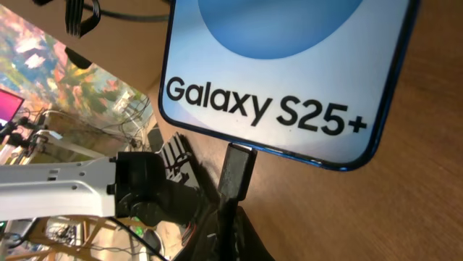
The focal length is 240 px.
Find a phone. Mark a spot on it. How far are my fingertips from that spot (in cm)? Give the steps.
Where the fingertips would meet: at (229, 216), depth ≈ 9.5 cm
Phone: at (282, 66), depth ≈ 6.9 cm
Ahead = object depth - fingertip depth = 6.9 - 9.5 = -2.6 cm
Right of the fingertips ≈ 1.6 cm
Down from the fingertips ≈ -5.3 cm
Distance = sqrt(ahead^2 + right^2 + down^2) = sqrt((-2.6)^2 + 1.6^2 + (-5.3)^2) = 6.1 cm
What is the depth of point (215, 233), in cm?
6.8
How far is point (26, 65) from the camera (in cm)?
191.8
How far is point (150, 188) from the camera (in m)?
0.306
